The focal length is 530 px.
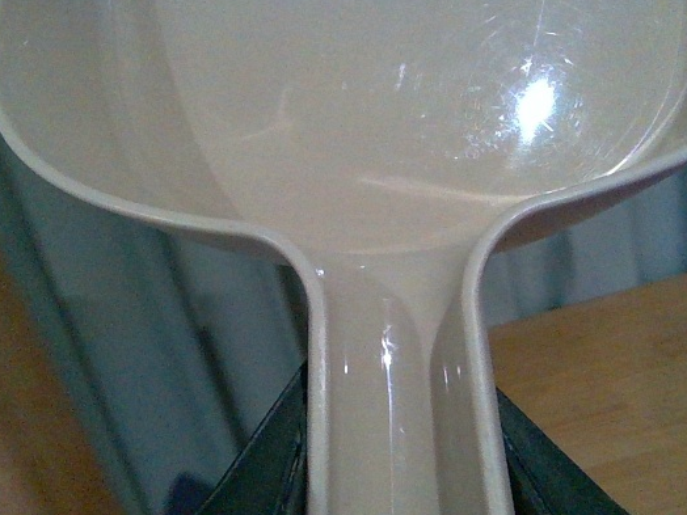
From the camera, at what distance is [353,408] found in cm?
8.5

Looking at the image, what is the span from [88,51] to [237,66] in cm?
5.2

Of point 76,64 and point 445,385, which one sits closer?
point 445,385

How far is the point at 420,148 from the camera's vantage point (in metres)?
0.17

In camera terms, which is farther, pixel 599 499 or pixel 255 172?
pixel 255 172

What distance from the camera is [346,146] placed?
170mm

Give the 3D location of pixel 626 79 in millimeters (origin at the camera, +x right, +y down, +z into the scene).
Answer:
(87, -55, 162)

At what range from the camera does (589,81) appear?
0.536 ft

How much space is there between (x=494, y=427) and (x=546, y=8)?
6.01 inches

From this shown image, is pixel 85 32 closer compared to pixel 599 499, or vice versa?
pixel 599 499

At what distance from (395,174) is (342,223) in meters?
0.02

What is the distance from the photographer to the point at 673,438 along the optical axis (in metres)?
0.47

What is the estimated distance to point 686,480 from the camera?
421 mm

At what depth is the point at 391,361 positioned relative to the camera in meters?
0.09

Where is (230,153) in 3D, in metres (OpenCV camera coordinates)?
(-0.038, -0.035, 0.177)

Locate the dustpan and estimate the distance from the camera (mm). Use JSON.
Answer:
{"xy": [355, 104], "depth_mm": 174}

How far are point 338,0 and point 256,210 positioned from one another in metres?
0.08

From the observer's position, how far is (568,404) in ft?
1.82
